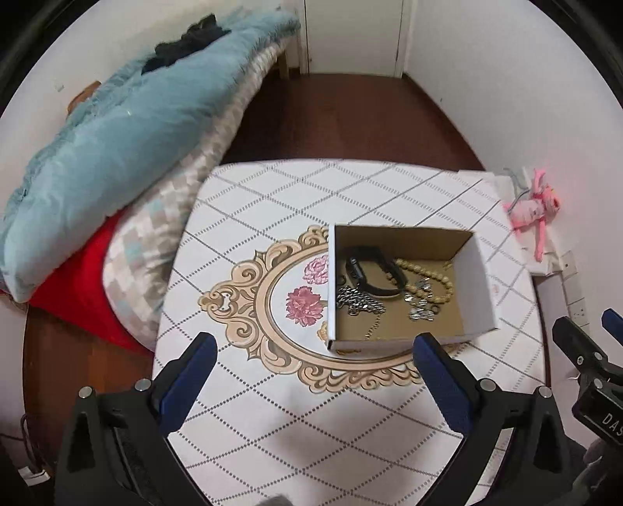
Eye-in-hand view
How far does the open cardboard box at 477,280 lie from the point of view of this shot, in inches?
Measured from the camera, the open cardboard box at 477,280 is 9.0 in away.
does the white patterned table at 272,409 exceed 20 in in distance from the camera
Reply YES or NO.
NO
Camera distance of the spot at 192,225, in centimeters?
From the viewpoint of this photo, the spot at 192,225 is 33.2 cm away.
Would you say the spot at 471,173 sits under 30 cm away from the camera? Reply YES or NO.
NO
